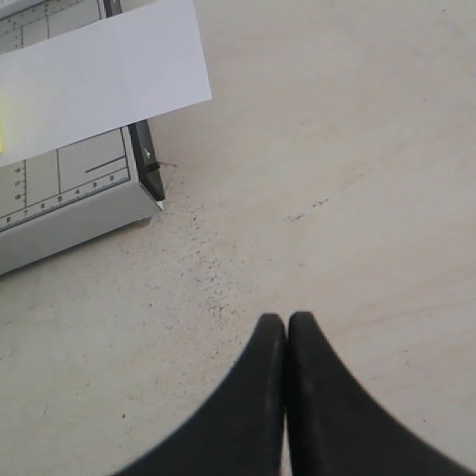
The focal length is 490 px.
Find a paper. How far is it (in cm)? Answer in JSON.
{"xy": [129, 68], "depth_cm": 30.9}
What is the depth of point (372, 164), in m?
0.278
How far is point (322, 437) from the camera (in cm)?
6.8
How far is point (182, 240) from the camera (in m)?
0.281
